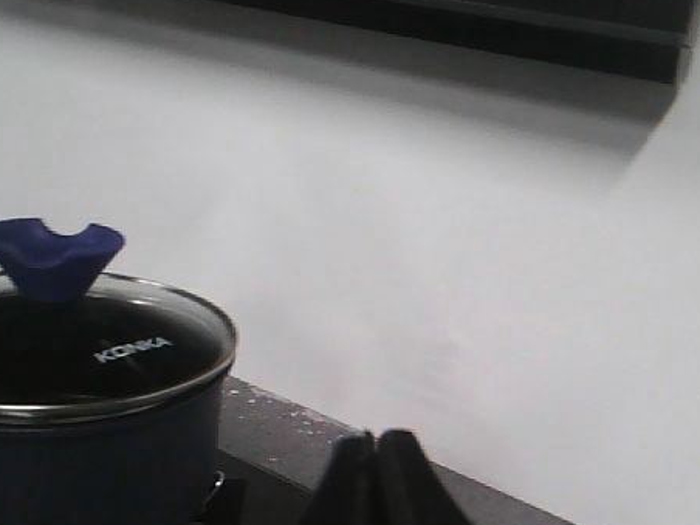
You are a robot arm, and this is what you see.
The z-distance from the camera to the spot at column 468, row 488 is 55.1 cm.
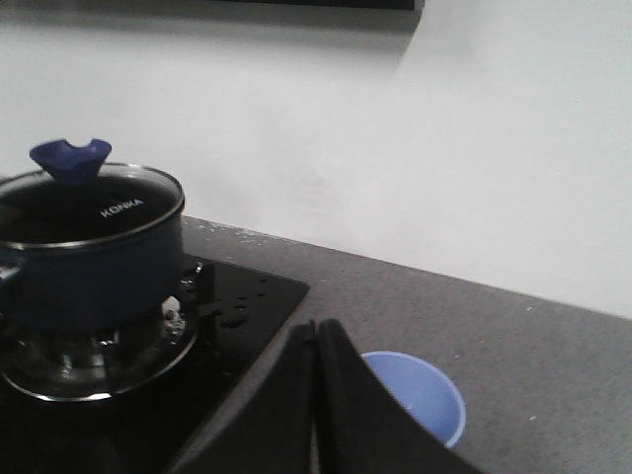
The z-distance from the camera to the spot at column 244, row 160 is 66.0 cm.
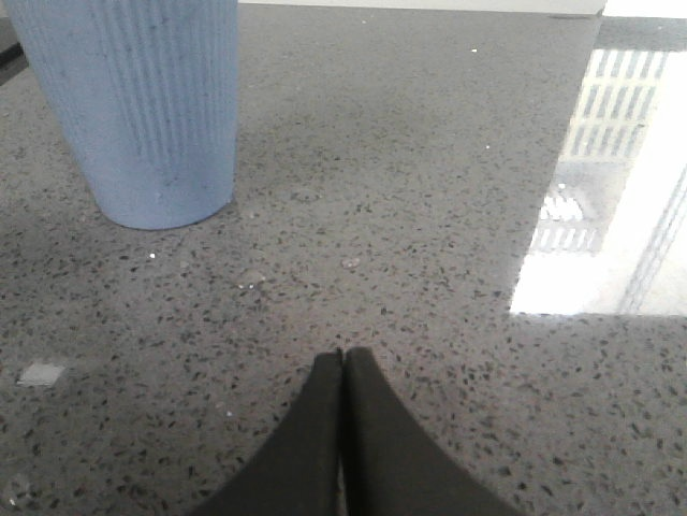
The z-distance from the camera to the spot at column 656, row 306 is 19.0 cm.
